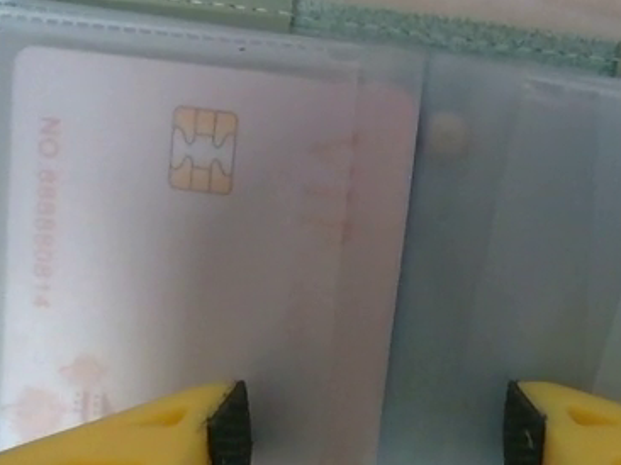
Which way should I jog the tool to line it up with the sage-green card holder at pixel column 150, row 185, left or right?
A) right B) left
B
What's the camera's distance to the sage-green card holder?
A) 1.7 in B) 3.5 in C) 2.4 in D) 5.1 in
B
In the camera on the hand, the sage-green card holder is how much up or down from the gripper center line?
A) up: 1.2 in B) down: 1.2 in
A
